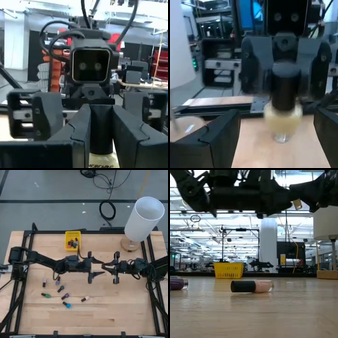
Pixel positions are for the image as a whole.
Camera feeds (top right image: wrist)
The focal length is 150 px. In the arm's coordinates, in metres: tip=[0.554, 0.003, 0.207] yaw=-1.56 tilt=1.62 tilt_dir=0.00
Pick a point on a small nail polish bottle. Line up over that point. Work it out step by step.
Small nail polish bottle: pixel (282, 112)
Where the gripper would land: (277, 117)
Gap right in the image: about 0.004 m
Gap up in the image: about -0.008 m (as if seen from straight overhead; perspective puts the point's pixel above the landing spot)
Image right, in the arm's axes = (cos(yaw), sin(yaw)) = (cos(-1.56), sin(-1.56)) = (0.011, -1.000)
Image up, in the arm's axes = (-sin(yaw), cos(yaw)) = (1.000, 0.011)
Move = gap right * image right + gap up * image up = 0.004 * (0.011, -1.000) + (-0.008) * (1.000, 0.011) = (-0.008, -0.004) m
Goal = tip + move = (0.554, 0.003) + (-0.008, -0.004) = (0.546, -0.001) m
Distance to move = sqrt((-0.008)^2 + (-0.004)^2) = 0.009 m
Already lined up (within 0.02 m)? 0.009 < 0.02, so yes
